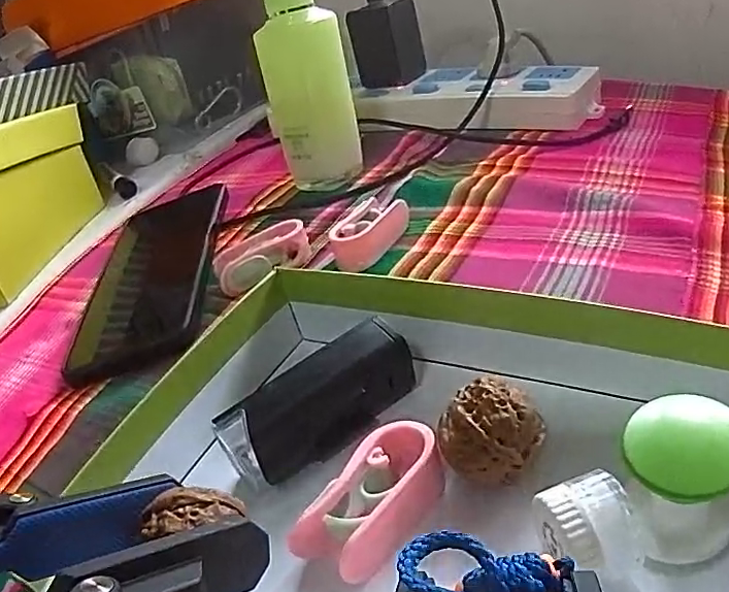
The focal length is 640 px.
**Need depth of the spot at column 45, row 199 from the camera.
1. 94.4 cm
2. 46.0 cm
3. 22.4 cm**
2. 46.0 cm

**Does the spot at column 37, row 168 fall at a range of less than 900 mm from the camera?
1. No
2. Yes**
2. Yes

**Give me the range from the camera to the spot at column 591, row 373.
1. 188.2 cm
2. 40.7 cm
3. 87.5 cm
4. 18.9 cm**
4. 18.9 cm

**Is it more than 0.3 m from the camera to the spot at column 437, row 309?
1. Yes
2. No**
2. No

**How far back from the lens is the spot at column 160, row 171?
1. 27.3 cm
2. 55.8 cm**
2. 55.8 cm

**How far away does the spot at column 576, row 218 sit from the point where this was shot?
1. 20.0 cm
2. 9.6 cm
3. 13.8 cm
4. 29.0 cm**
4. 29.0 cm

